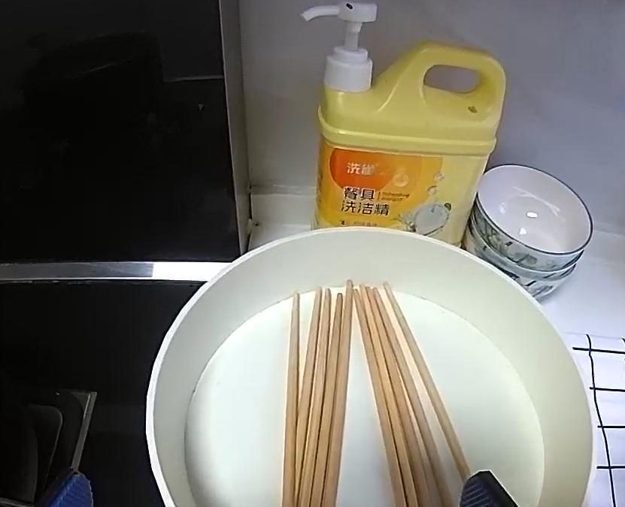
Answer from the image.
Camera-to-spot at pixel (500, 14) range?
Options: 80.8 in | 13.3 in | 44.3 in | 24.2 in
13.3 in
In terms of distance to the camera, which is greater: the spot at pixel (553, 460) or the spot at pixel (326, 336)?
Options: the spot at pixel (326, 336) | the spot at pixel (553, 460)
the spot at pixel (326, 336)
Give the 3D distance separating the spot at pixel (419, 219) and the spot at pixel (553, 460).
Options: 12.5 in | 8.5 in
8.5 in
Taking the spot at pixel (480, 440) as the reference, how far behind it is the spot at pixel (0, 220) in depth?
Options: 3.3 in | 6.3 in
3.3 in
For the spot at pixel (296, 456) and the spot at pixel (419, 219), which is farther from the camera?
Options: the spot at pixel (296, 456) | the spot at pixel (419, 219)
the spot at pixel (419, 219)
